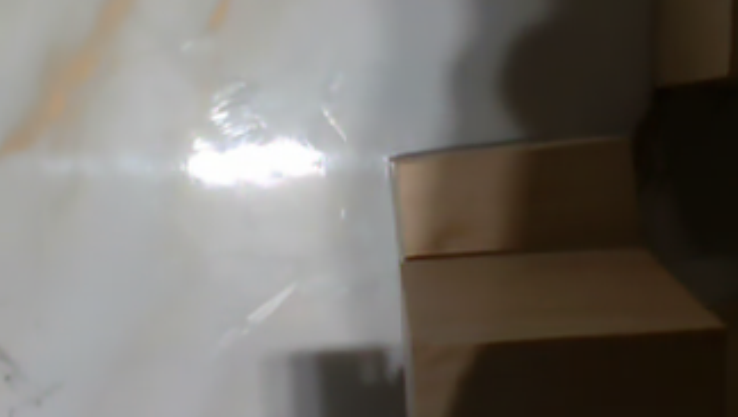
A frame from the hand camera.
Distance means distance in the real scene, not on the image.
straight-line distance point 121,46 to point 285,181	53 mm
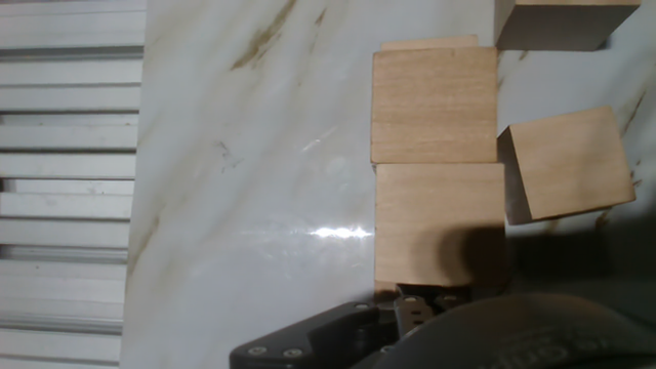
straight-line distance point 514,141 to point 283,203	140 mm
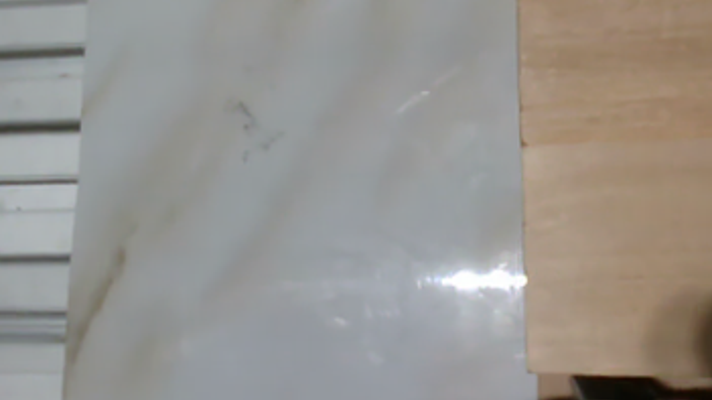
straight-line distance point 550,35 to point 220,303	160 mm
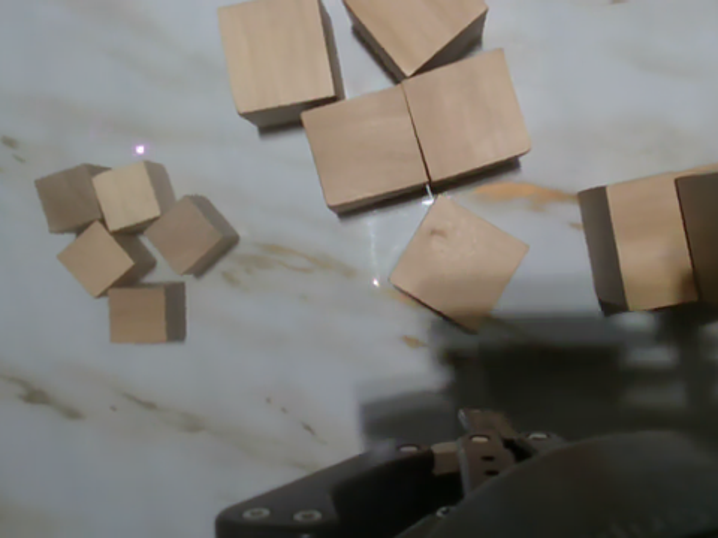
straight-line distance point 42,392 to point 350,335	181 mm
